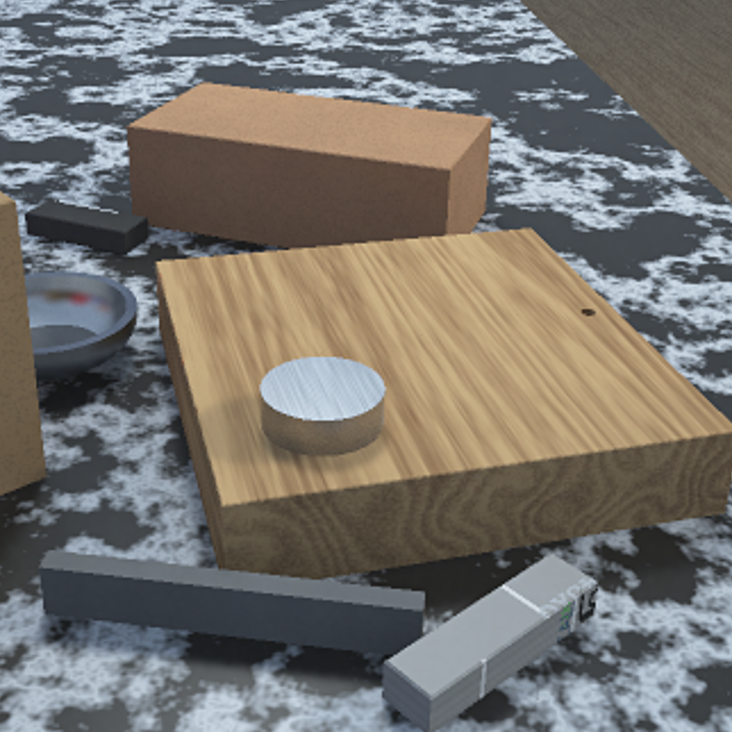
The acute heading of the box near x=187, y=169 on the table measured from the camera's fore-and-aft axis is 72°.
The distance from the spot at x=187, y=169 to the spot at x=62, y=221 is 0.077 m.
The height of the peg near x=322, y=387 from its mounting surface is 0.015 m.
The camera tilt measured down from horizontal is 30°.
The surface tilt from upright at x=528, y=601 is 90°.
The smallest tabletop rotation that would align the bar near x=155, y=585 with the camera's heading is 83°.
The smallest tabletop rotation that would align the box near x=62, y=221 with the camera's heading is 69°.
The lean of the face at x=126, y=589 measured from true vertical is 1°.
